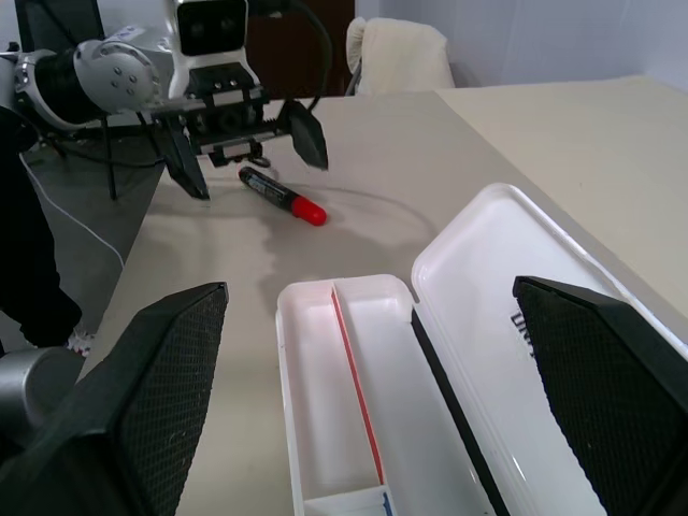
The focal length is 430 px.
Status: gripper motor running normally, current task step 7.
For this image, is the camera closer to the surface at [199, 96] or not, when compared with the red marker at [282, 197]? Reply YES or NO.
YES.

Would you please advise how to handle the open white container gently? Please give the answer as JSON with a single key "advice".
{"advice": "Grip it lightly by a side wall and avoid squeezing hard, as the thin walls could bend."}

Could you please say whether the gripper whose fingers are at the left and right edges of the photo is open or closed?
It is open.

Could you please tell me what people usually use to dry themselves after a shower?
A towel.

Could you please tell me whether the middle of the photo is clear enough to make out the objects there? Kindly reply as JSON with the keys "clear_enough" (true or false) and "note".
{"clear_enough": true, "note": "The objects in the middle of the photo are easy to make out."}

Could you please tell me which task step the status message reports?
The status message reports task step 7.

